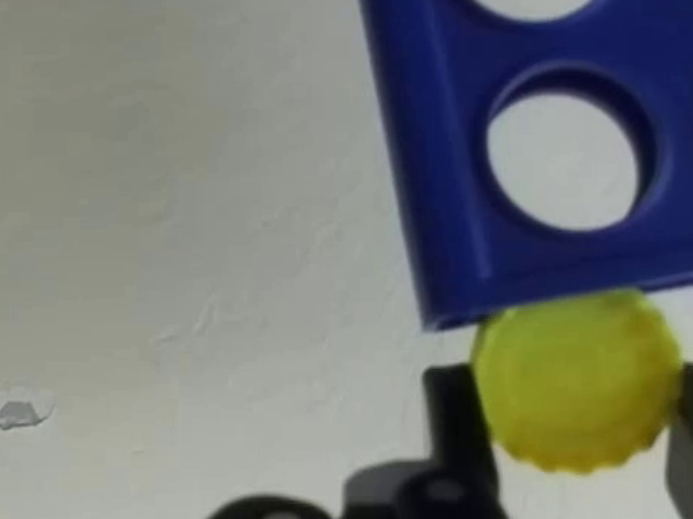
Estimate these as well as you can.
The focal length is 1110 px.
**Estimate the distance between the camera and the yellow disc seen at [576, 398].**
approximately 0.153 m

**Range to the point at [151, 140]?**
approximately 0.372 m

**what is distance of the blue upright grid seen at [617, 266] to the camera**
approximately 0.150 m

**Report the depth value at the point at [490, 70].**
approximately 0.149 m

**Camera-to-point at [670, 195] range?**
approximately 0.152 m

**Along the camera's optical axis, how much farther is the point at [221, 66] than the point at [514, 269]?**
approximately 0.234 m

